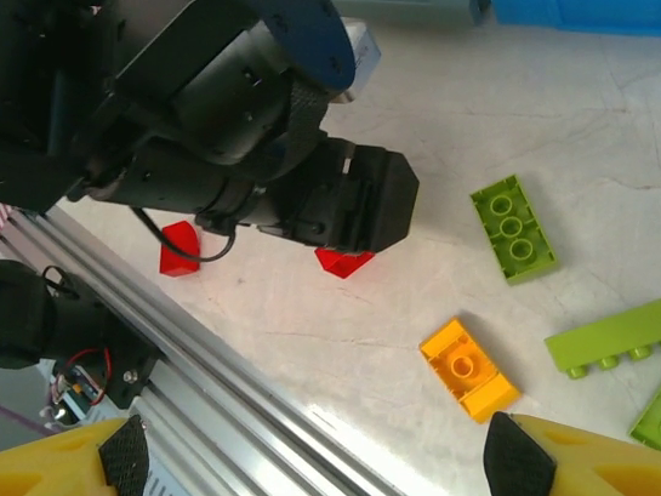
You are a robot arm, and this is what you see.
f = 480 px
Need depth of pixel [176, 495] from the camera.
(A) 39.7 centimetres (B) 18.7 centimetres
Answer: A
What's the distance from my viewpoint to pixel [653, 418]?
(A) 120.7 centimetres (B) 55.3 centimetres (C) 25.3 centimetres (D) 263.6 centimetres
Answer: C
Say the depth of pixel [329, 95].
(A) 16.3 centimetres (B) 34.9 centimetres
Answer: A
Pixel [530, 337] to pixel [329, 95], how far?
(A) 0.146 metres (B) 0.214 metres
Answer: B
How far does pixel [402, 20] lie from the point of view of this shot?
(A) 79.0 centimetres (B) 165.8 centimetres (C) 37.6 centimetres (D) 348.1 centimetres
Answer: C
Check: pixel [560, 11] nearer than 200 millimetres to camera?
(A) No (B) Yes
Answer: A
